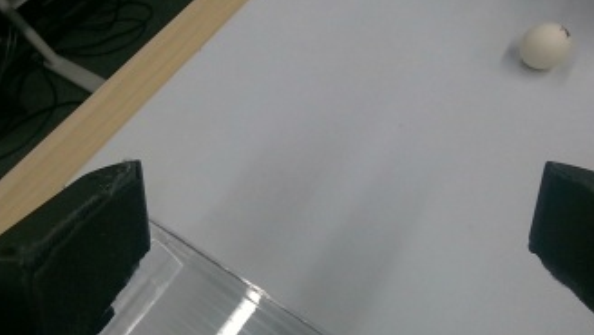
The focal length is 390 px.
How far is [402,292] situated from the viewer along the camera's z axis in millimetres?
285

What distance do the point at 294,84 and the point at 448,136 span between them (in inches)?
6.28

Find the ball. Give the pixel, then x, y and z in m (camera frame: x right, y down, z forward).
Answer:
(547,46), at (0.214, -0.103, 0.325)

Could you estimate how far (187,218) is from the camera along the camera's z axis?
0.35 m

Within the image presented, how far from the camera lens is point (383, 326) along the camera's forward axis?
0.28 m

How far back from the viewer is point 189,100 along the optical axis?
0.42m

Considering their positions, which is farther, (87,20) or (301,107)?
(87,20)

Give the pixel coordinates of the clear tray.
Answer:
[227, 330]

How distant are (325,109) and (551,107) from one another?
199 mm

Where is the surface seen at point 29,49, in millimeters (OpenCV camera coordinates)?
(-1159, -512, 1693)

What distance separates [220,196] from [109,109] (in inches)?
8.30

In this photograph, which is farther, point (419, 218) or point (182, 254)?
point (182, 254)

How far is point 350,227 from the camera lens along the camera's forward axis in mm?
315

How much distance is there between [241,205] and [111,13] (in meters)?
1.76

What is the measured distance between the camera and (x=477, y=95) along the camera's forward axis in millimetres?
354

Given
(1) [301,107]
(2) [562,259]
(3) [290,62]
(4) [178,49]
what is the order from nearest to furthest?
(2) [562,259], (1) [301,107], (3) [290,62], (4) [178,49]

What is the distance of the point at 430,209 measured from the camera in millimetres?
311

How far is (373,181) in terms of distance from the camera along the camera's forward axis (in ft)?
1.09

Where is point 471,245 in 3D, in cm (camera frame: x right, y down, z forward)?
(13.0, 5.8, 29.1)
